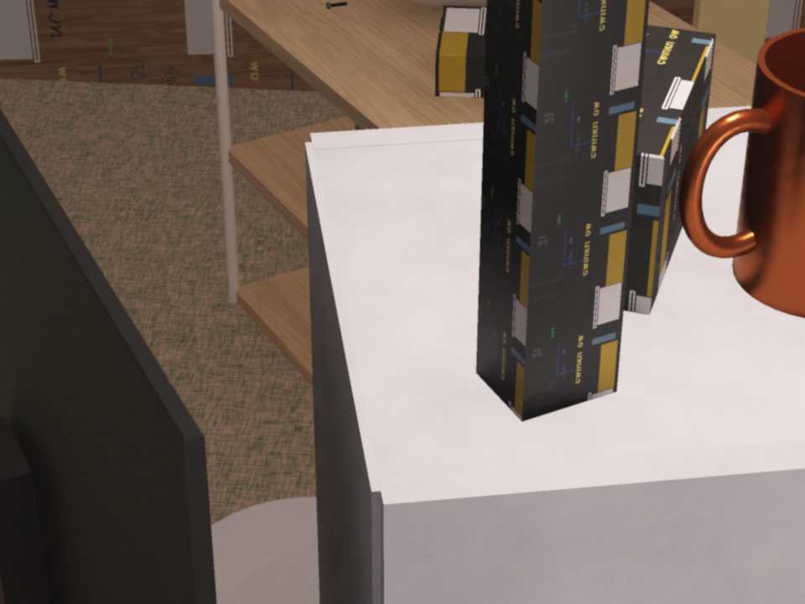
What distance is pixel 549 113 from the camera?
25.32 inches

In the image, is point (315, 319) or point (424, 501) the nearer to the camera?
point (424, 501)

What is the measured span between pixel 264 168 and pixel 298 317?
145 mm

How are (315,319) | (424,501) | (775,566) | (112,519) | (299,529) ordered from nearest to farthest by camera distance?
(424,501), (775,566), (112,519), (315,319), (299,529)

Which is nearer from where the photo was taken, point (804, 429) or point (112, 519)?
point (804, 429)

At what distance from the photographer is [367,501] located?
0.700 m

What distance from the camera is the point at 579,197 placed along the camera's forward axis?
0.670m

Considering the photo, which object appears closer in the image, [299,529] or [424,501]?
[424,501]

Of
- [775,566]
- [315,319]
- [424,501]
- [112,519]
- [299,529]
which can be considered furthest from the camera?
[299,529]

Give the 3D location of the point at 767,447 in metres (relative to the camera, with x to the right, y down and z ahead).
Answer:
(0.144, 0.057, 0.703)

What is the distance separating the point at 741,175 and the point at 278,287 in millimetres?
769

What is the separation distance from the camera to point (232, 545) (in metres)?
1.305

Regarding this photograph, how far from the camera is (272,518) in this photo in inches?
52.15

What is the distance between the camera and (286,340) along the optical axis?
5.024 ft

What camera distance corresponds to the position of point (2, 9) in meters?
3.475

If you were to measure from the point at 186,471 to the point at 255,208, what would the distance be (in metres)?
1.123

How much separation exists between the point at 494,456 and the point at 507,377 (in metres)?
0.036

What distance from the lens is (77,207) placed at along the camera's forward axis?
174.5cm

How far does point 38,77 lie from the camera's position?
3.559 meters

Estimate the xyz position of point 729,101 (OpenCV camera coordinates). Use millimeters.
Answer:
(234, -143, 1280)

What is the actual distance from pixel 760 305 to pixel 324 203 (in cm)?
21.5

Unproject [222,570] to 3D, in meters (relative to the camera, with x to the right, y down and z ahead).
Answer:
(-0.130, 0.193, 1.290)

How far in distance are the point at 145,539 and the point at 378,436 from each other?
0.348ft
